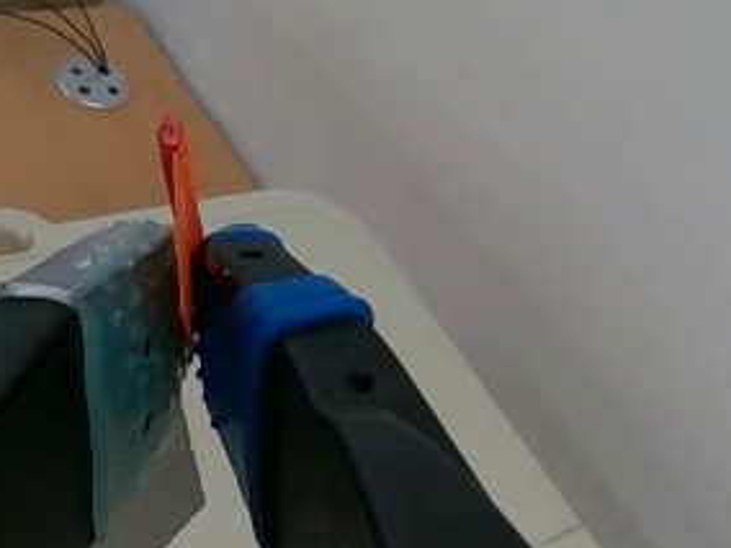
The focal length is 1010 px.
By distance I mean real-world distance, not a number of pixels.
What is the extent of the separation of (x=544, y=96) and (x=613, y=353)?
184mm

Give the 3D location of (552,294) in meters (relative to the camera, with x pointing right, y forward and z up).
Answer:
(0.133, 0.741, -0.014)

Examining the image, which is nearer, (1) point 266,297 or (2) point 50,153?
(1) point 266,297

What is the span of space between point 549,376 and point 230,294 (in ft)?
2.197

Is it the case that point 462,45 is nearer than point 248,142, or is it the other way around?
point 462,45

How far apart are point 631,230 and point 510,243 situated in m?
0.104

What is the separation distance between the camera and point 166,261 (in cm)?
12.3

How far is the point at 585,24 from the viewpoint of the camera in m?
0.672

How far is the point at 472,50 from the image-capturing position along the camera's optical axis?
2.447 ft

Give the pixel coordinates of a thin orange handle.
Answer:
[176,201]

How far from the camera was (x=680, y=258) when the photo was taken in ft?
2.156

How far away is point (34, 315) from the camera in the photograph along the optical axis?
0.324ft

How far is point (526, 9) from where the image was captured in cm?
70.3

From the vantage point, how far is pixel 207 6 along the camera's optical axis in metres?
0.979

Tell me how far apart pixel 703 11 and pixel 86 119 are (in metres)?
0.571

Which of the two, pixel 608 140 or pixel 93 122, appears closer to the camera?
pixel 608 140

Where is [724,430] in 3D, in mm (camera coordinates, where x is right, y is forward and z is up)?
(227, 660, -99)

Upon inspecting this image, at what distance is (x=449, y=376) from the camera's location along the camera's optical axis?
608 mm
